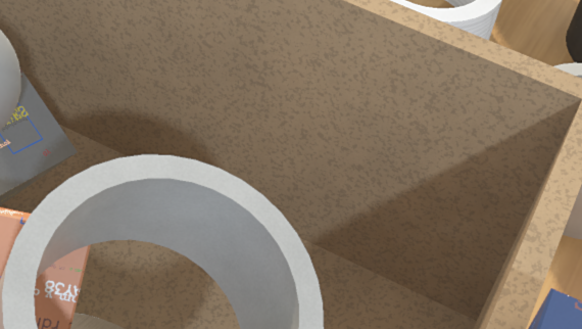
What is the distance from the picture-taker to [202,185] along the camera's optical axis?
0.28 m

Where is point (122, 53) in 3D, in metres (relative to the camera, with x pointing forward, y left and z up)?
(0.453, 0.084, 0.055)

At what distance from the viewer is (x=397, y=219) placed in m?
0.44

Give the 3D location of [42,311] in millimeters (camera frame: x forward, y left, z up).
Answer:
(304, 82, -48)

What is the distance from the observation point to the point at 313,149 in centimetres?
43.3

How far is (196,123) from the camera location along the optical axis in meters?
0.46

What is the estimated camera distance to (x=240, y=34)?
403mm

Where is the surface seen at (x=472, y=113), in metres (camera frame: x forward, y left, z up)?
(0.369, -0.075, 0.021)

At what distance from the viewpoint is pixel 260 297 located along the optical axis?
29.5 cm

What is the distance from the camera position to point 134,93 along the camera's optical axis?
0.47 metres

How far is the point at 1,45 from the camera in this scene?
339mm

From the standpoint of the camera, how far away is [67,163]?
50.8 centimetres
